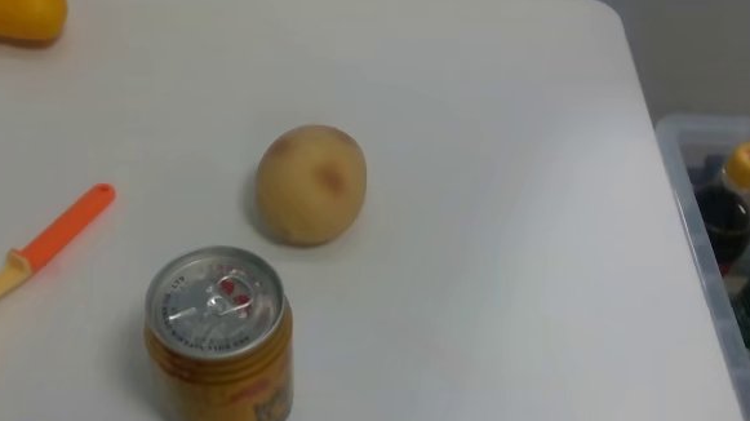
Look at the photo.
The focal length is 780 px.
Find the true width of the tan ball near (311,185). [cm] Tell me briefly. For the tan ball near (311,185), the width is 6.5 cm.
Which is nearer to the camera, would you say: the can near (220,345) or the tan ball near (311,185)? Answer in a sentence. Between the can near (220,345) and the tan ball near (311,185), the lens is nearest to the can.
